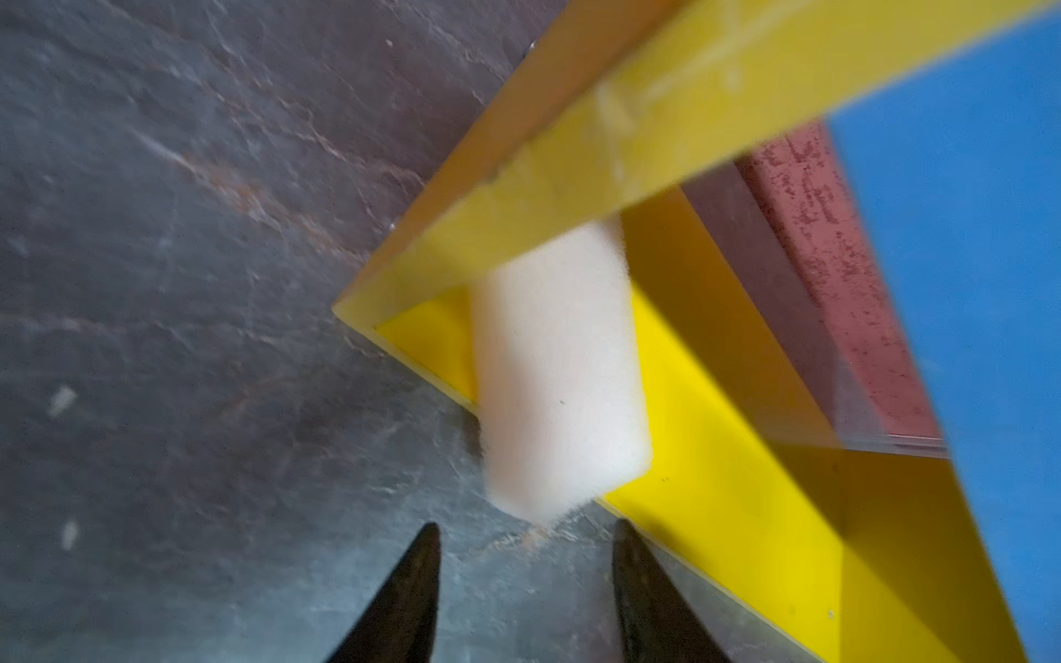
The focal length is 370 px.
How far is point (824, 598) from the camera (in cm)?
33.7
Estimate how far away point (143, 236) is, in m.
0.101
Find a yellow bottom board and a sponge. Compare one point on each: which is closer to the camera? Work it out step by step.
Yellow bottom board: at (834, 535), depth ≈ 36.9 cm
Sponge: at (557, 367), depth ≈ 13.8 cm
Depths: 13.8 < 36.9
Closer to the camera: sponge
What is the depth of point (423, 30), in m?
0.163
